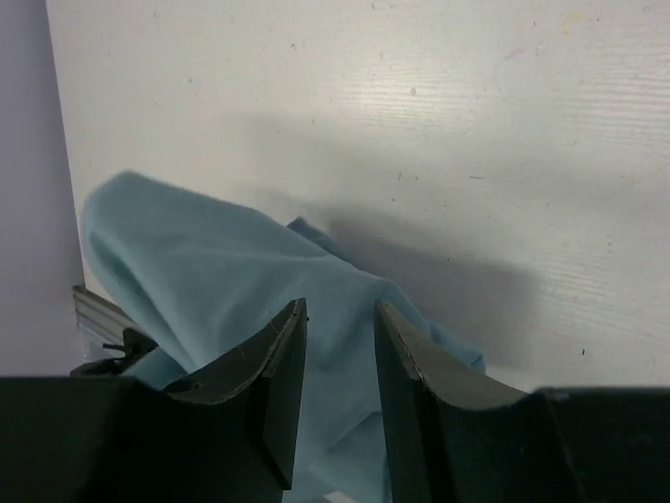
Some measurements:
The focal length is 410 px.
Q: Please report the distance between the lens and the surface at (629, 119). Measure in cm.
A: 23.9
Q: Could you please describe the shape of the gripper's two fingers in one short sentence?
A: They are dark and angular, tapering to narrow tips.
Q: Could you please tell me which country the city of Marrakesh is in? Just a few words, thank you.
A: Morocco
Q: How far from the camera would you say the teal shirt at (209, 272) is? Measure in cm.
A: 22.7
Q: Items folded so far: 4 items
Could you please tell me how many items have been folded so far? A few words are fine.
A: 4 items
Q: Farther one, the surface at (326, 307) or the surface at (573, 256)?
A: surface at (573, 256)
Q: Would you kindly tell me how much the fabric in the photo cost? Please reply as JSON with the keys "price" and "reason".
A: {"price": null, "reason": "The photo can't show what the fabric cost."}
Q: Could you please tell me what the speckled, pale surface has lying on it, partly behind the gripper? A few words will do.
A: A blue-grey piece of fabric
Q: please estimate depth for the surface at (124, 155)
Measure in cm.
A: 58.4
